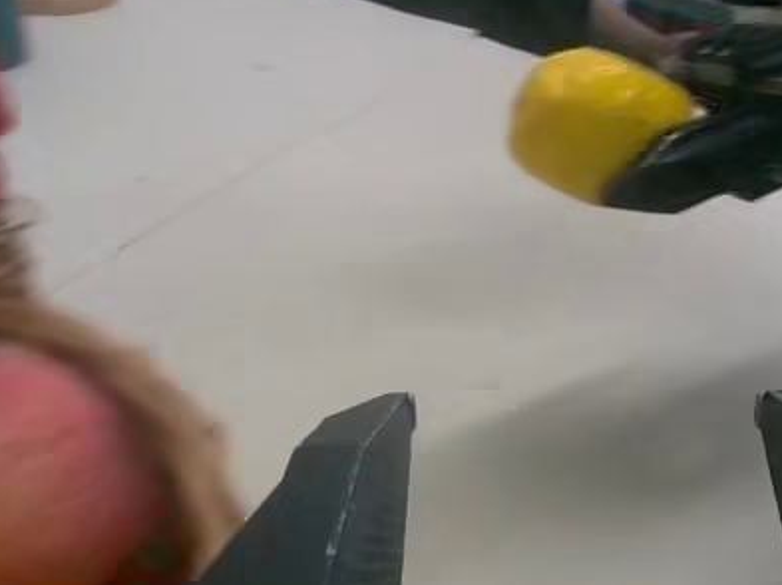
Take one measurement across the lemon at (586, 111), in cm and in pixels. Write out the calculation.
True size ≈ 5.0 cm
Edge pixels: (539, 61), (632, 159)
Size in the image = √((632 − 539)² + (159 − 61)²) = 135 px
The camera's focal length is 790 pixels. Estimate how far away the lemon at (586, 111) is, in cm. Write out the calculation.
Depth = focal length × true size ÷ size in the image = 790 × 5.0 ÷ 135 = 29.3 cm
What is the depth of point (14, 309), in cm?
19.9
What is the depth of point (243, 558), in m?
0.065
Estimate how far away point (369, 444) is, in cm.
7.9
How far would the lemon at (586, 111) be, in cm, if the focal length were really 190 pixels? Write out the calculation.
Depth = focal length × true size ÷ size in the image = 190 × 5.0 ÷ 135 = 7.0 cm
